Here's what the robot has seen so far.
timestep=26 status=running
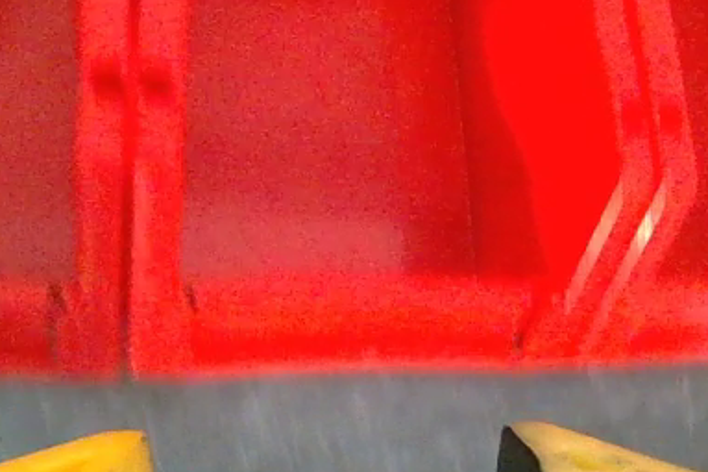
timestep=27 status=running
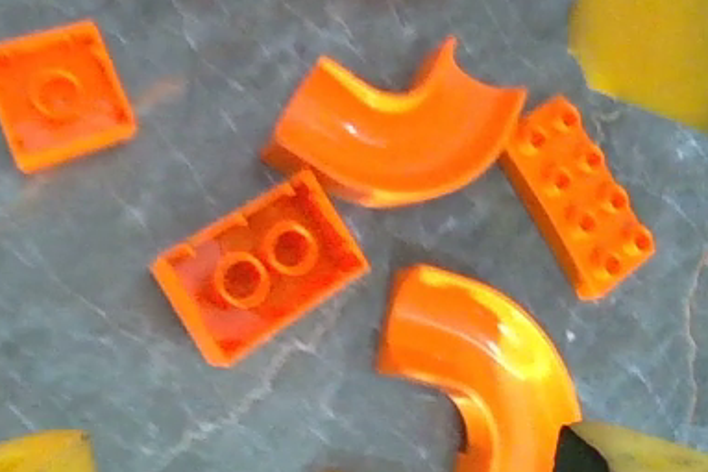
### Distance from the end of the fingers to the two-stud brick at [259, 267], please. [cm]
10 cm

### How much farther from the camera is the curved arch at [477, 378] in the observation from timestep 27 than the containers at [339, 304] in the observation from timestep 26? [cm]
3 cm

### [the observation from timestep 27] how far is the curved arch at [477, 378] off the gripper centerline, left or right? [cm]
Right 5 cm

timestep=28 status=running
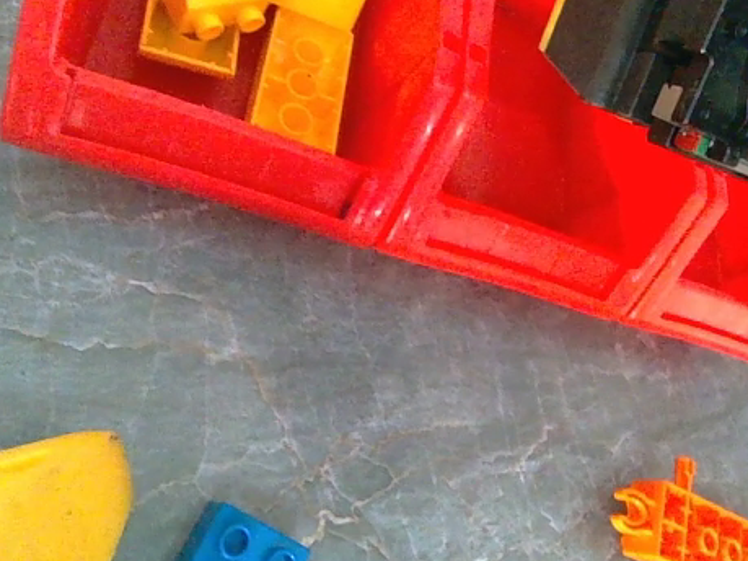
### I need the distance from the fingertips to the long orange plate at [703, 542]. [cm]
24 cm

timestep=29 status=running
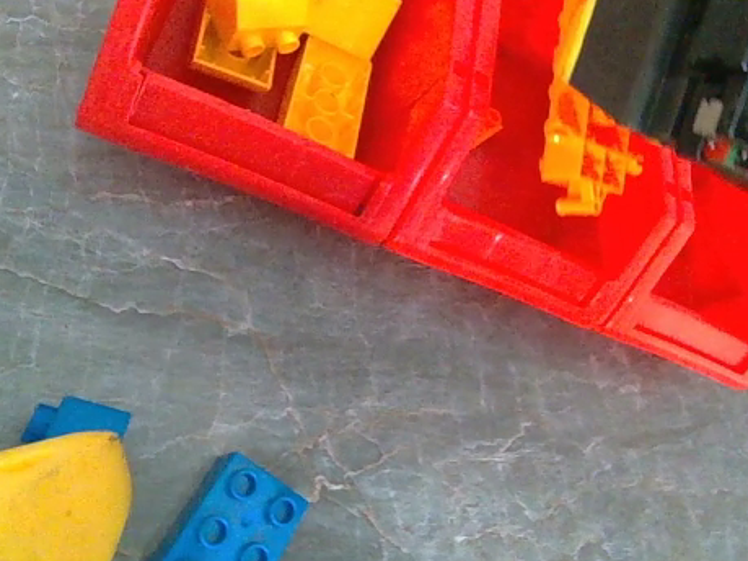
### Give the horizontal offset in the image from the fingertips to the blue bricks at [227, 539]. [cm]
Left 6 cm

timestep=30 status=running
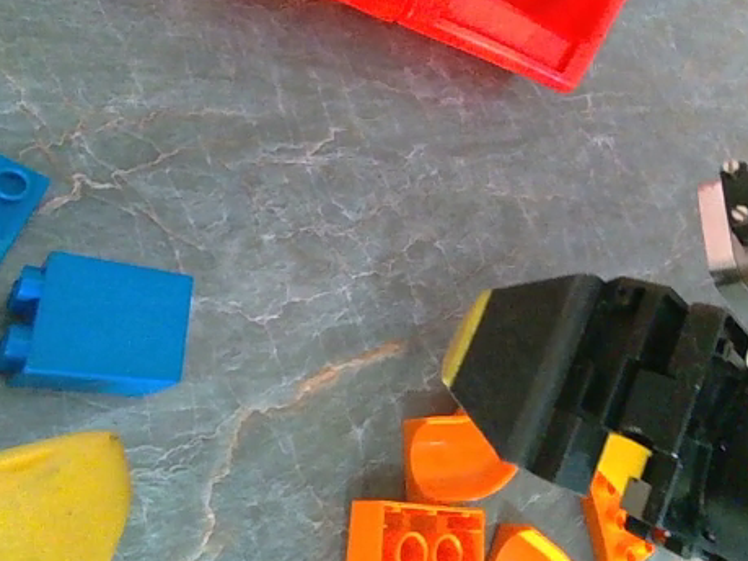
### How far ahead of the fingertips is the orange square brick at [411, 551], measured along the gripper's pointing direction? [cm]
8 cm

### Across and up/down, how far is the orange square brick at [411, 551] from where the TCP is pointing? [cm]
Left 1 cm, down 13 cm

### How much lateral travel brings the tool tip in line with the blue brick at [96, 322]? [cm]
Left 9 cm

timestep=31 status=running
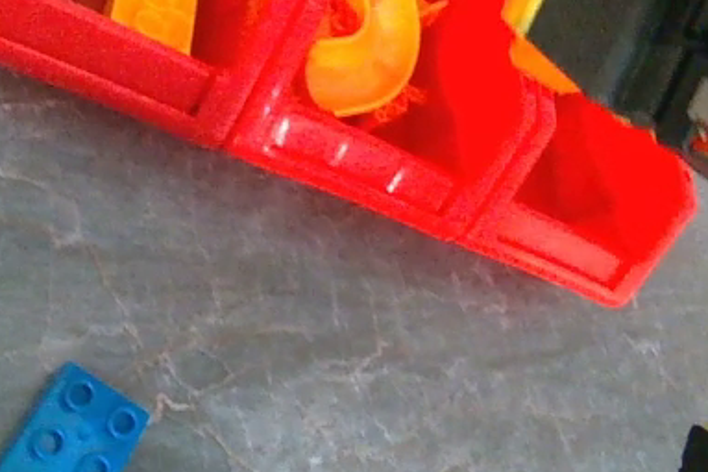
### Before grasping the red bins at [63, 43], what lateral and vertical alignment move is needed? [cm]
Left 9 cm, up 1 cm

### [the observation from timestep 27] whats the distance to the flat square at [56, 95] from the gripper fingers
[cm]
14 cm

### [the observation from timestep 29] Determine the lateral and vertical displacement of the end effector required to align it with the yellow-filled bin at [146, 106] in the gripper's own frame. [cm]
Left 10 cm, up 1 cm

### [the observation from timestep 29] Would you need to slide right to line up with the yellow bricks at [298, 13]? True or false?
False

